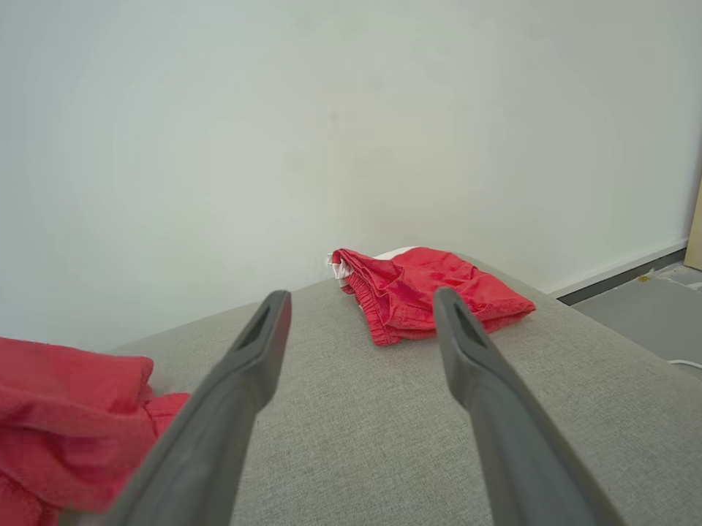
Measured from the camera, the garment at (17, 395) is 19.6 centimeters away.
Measured from the camera, pixel (450, 334) is 9.3 centimeters away.
Measured from the camera, pixel (464, 142) is 67.6 centimeters away.
